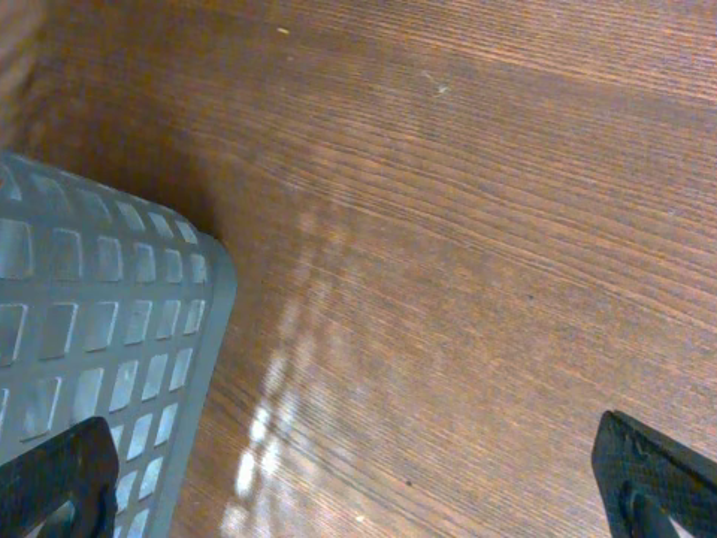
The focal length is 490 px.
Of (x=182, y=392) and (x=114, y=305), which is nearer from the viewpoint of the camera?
(x=114, y=305)

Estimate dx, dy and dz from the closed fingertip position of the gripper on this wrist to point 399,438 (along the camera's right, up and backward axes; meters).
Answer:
(0.026, -0.068, -0.197)

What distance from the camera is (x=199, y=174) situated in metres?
0.37

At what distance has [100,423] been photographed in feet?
0.29

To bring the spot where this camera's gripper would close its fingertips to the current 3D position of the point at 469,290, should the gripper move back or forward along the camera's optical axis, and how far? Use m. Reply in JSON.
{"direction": "forward", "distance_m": 0.185}

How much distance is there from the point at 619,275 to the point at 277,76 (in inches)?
10.13

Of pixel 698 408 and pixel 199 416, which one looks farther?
pixel 199 416

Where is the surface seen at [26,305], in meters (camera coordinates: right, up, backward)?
(-0.129, -0.014, -0.187)

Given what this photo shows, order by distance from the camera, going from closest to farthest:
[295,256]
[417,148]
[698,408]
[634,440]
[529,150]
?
[634,440] → [698,408] → [529,150] → [417,148] → [295,256]

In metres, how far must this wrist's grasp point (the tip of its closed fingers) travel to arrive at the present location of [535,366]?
0.20

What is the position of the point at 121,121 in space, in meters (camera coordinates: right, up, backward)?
(-0.200, 0.124, -0.408)

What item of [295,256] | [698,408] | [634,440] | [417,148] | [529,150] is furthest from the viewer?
[295,256]

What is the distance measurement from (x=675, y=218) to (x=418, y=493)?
0.672 feet

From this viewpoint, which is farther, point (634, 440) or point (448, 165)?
point (448, 165)

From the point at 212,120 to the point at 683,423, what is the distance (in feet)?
1.16

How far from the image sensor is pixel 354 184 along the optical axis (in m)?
0.32

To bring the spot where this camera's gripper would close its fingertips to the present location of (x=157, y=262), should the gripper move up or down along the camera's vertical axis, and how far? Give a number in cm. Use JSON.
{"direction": "up", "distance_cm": 3.8}

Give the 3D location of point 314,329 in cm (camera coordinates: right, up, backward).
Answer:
(-2.9, -4.0, -32.0)

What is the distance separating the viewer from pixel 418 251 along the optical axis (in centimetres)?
29.4

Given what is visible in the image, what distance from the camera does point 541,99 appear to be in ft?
0.89

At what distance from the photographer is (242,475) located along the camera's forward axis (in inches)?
13.28

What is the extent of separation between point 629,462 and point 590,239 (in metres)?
0.19

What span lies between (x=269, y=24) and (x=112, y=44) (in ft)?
0.54

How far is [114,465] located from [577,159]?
10.00 inches

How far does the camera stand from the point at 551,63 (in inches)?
10.58

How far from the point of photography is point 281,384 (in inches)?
12.93

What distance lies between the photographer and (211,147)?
0.37 m
